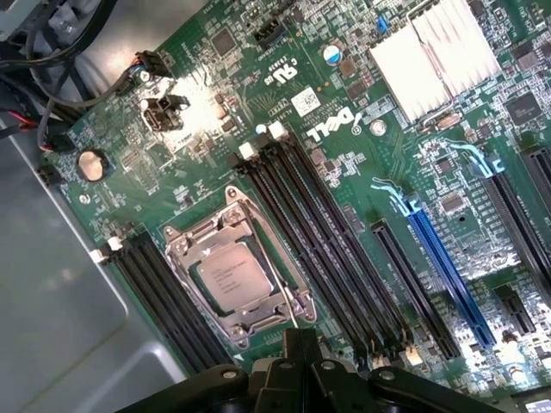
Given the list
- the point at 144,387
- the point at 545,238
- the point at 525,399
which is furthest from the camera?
the point at 144,387

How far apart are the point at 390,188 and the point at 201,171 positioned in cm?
11.4

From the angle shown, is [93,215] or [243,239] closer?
[243,239]

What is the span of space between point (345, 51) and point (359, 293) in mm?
136

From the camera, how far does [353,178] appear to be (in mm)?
191

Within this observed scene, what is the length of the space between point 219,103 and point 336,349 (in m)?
0.173

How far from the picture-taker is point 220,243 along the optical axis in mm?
215

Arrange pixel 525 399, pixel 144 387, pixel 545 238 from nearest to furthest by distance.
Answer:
pixel 545 238, pixel 525 399, pixel 144 387

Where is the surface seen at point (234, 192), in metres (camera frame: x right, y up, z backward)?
(-0.025, 0.011, -0.213)

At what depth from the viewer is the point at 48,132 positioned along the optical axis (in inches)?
8.93

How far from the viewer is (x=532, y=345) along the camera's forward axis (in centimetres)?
19.1

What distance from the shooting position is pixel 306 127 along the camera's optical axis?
0.191 m

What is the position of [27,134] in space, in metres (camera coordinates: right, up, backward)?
(-0.182, 0.056, -0.246)

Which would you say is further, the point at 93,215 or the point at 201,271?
the point at 93,215

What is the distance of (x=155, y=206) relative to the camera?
0.231 meters

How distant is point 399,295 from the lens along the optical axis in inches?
7.97

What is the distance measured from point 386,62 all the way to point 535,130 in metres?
0.080

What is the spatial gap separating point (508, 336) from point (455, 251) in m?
0.059

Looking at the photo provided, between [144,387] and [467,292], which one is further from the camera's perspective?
[144,387]

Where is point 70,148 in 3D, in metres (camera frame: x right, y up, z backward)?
(-0.141, 0.043, -0.230)

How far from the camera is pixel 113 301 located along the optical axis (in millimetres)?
247

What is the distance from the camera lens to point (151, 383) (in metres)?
0.244

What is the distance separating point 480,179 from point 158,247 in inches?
8.04
